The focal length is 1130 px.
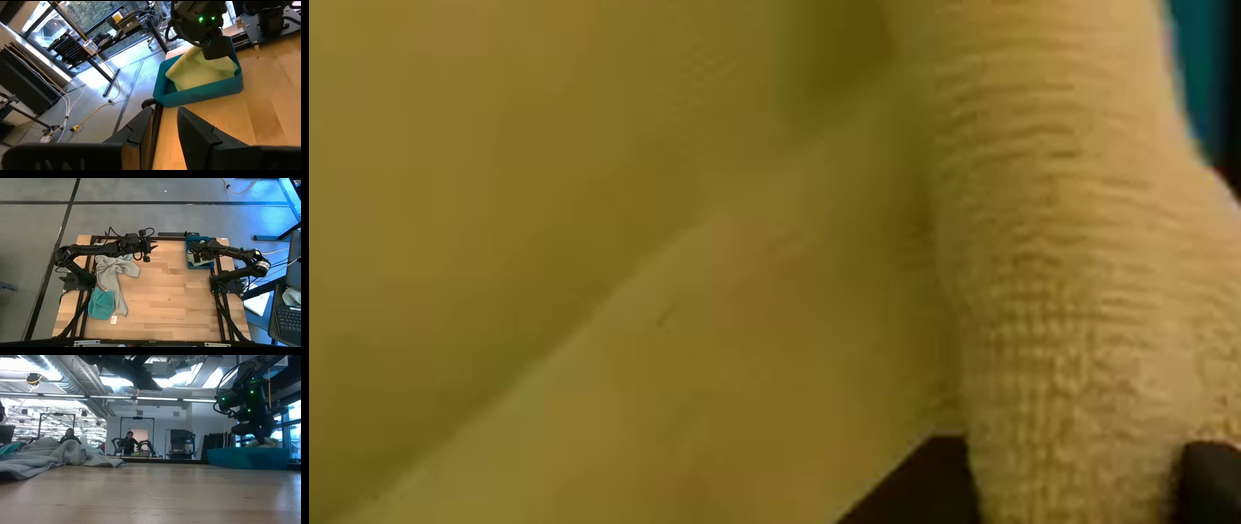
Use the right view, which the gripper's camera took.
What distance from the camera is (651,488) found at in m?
0.14

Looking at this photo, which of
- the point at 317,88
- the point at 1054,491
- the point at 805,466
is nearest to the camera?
the point at 1054,491

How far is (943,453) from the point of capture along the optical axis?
0.10 meters

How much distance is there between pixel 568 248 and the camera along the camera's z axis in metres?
0.17

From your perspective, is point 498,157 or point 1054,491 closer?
point 1054,491

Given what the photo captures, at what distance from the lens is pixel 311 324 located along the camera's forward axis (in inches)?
6.37

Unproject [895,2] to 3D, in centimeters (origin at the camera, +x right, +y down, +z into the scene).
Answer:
(1.3, -2.8, 12.2)

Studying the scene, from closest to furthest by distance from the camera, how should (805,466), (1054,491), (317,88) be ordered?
(1054,491)
(805,466)
(317,88)

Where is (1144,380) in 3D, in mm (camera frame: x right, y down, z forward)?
(34, 11, 99)

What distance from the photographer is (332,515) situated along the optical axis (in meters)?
0.16

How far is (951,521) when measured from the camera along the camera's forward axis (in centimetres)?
8.2

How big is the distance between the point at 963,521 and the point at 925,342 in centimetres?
4.2

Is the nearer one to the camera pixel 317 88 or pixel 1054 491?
pixel 1054 491

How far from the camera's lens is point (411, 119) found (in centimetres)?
16.7

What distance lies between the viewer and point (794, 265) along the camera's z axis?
0.14 metres

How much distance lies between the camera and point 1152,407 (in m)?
0.10

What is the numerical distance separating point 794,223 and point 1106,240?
0.151ft

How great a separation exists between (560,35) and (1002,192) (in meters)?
0.09

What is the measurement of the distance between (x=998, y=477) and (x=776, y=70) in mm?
90

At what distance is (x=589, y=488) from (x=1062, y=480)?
6.7 centimetres

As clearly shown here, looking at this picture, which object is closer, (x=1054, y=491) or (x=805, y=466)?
(x=1054, y=491)

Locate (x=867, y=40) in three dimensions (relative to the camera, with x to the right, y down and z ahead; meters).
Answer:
(0.014, -0.032, 0.166)
